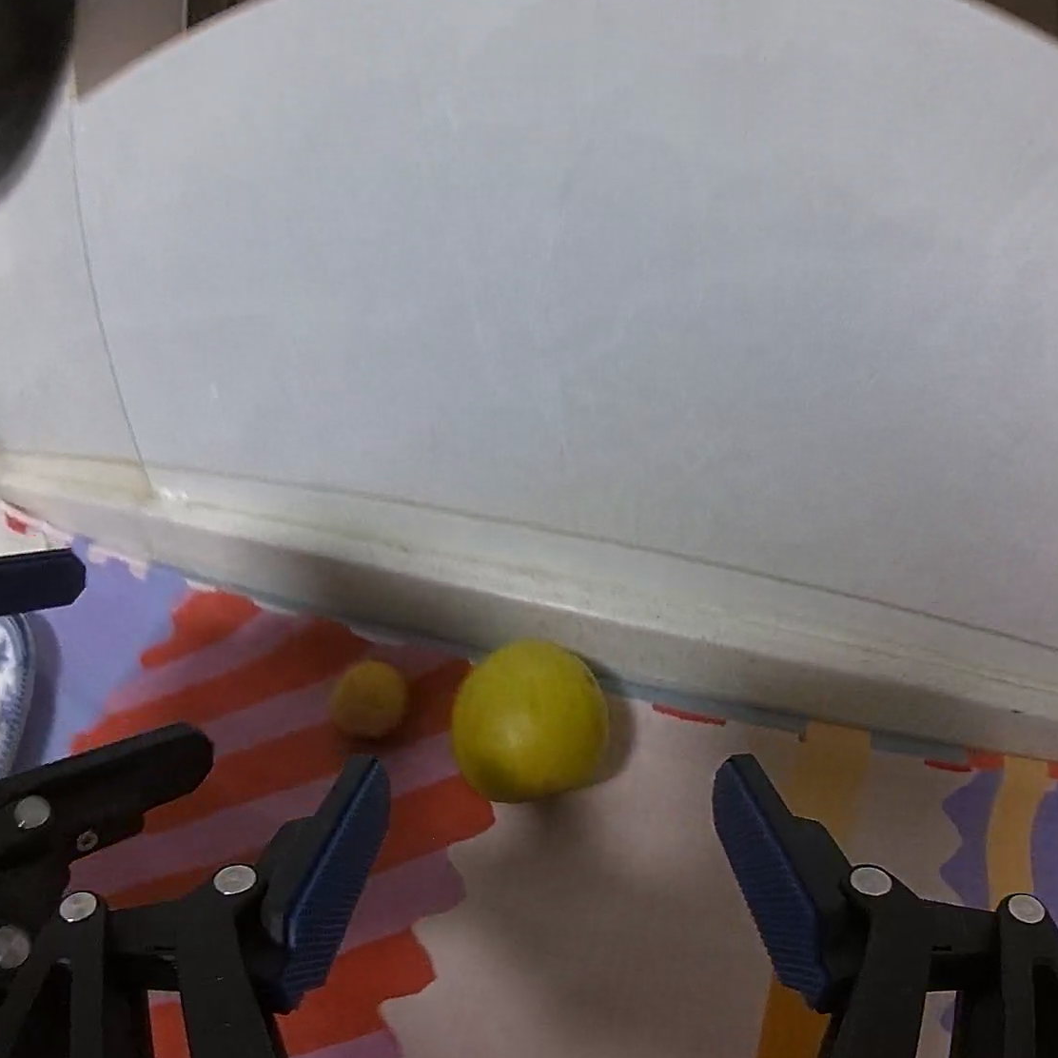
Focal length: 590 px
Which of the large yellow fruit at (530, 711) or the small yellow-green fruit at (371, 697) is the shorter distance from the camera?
large yellow fruit
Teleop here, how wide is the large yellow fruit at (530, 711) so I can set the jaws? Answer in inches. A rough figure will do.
2
